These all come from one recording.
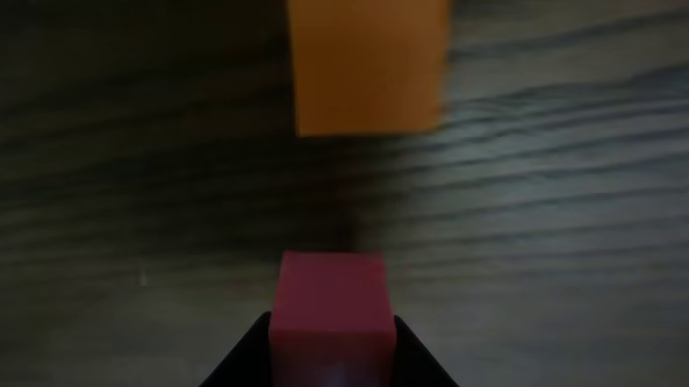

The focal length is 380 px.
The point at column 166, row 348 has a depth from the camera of 135 millimeters.
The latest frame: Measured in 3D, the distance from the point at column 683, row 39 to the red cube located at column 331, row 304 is 99 millimeters.
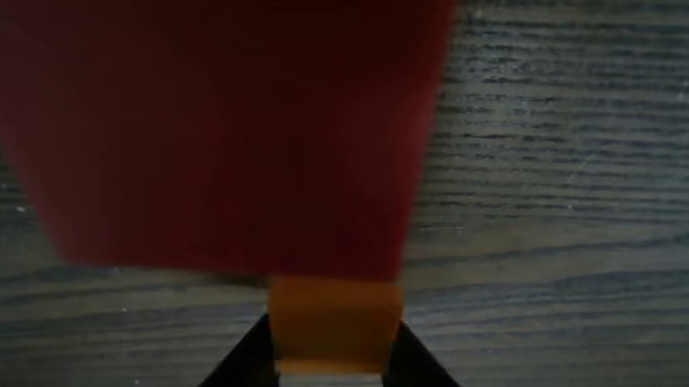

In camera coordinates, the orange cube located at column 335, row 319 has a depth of 80 millimeters.
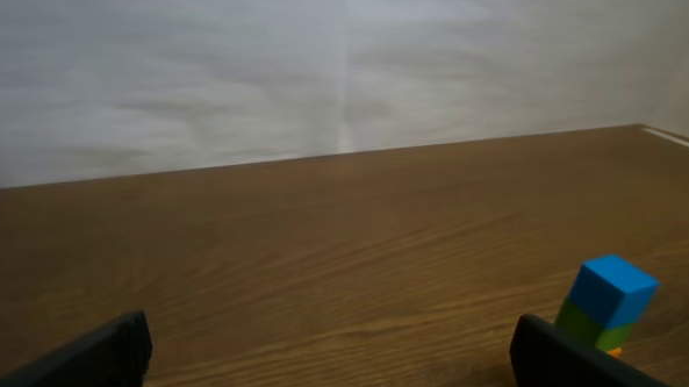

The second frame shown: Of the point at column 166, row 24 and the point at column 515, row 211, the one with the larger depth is the point at column 515, row 211.
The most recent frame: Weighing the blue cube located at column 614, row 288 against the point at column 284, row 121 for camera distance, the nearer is the blue cube located at column 614, row 288.
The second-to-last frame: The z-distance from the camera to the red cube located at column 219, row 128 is 71 millimeters.
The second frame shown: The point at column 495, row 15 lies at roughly 66 millimeters from the camera.
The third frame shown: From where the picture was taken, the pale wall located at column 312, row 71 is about 606 millimeters away.
